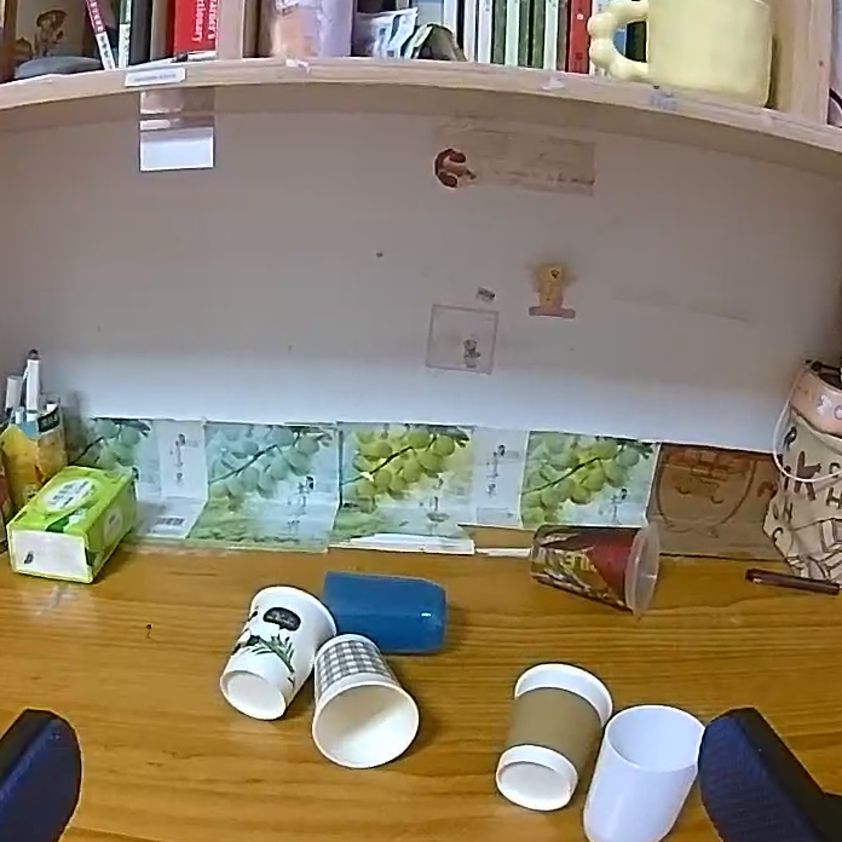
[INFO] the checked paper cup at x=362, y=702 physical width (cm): 6.7
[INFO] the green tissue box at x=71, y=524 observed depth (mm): 659
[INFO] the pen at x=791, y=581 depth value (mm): 710
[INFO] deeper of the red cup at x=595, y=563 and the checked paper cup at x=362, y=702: red cup
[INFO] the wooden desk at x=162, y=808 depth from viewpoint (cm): 44.5
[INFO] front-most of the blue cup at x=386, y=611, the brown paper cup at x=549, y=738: brown paper cup
